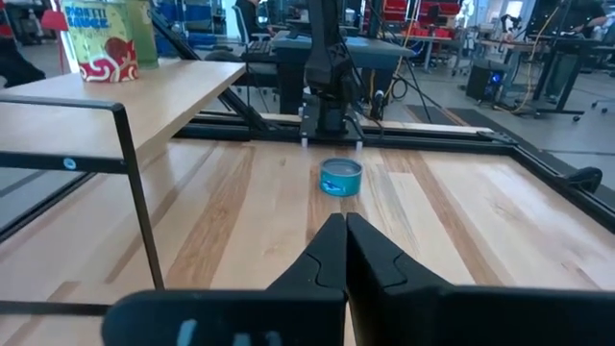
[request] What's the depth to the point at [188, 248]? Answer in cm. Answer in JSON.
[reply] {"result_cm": 34.2}
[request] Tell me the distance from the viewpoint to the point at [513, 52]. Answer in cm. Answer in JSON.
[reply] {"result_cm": 398.6}
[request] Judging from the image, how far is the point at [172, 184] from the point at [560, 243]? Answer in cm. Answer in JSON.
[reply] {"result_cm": 53.3}
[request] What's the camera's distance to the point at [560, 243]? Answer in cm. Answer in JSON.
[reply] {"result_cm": 38.5}
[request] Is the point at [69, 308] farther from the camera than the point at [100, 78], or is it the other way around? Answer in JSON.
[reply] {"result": "point at [100, 78]"}
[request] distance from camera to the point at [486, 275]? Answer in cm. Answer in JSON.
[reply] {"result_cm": 33.0}
